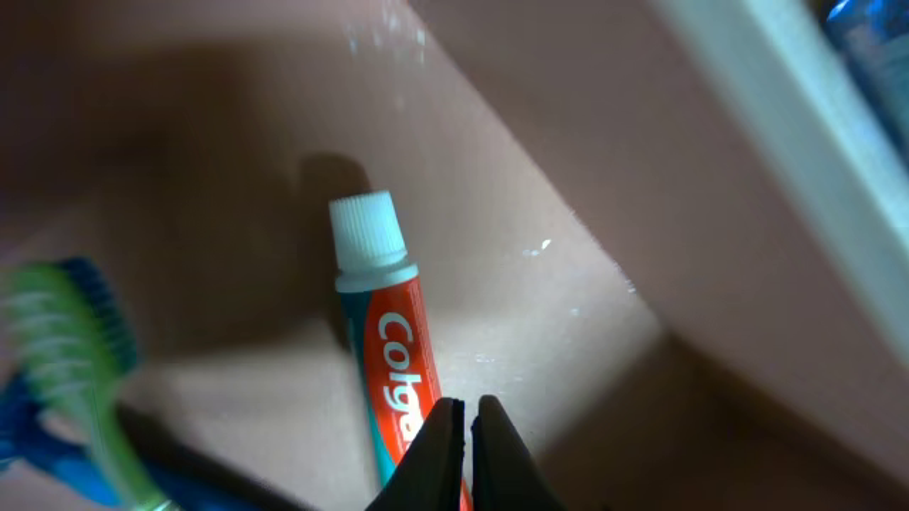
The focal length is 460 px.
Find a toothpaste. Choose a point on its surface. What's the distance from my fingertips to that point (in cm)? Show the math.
Where the fingertips would meet: at (454, 419), depth: about 9.5 cm
Toothpaste: at (377, 284), depth: about 10.9 cm
Forward = object depth - fingertip depth = 10.9 - 9.5 = 1.4 cm
Right of the fingertips: about -1.8 cm
Down from the fingertips: about -2.7 cm
Straight-line distance = sqrt(forward^2 + right^2 + down^2) = sqrt(1.4^2 + (-1.8)^2 + (-2.7)^2) = 3.5 cm
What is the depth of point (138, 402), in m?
0.125
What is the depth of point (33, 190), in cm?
11.7
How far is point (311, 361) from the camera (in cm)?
13.2
